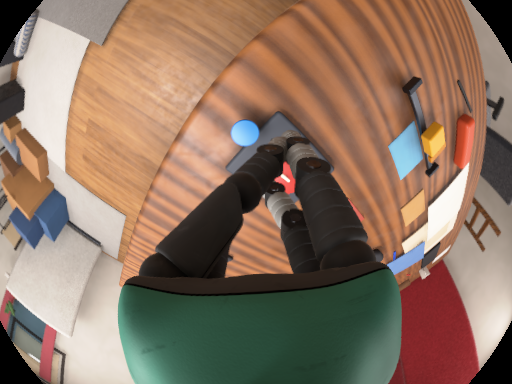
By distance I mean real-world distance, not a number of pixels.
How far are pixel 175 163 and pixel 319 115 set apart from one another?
0.220 meters

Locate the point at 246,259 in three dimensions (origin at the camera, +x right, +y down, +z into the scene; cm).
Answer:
(-2.4, 17.3, 41.8)

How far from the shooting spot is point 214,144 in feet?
0.749

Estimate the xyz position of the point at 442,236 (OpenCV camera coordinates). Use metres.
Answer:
(1.066, 0.254, 0.543)

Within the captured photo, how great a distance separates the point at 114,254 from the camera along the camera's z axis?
70.30 inches

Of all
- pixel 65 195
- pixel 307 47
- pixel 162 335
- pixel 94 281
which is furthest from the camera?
pixel 94 281

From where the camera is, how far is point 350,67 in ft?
0.532

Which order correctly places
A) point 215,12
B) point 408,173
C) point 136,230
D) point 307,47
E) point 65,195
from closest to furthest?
point 307,47 < point 408,173 < point 136,230 < point 215,12 < point 65,195

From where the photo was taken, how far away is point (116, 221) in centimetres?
135.3

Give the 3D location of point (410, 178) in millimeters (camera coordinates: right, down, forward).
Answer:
(353, -31, 282)

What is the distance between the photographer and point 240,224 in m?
0.066

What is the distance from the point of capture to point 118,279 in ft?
5.790

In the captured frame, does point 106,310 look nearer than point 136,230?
No

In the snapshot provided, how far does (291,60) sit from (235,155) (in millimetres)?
146

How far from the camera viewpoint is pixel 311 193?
0.067 meters

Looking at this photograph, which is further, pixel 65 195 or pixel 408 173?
pixel 65 195

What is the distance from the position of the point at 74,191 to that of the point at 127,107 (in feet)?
4.112

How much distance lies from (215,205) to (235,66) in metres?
0.187

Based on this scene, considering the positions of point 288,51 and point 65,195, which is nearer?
point 288,51

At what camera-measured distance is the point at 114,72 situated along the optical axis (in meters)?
0.606

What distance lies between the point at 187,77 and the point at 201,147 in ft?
2.592

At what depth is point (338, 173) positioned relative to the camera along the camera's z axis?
0.268 meters

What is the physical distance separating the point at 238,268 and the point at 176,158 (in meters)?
0.347
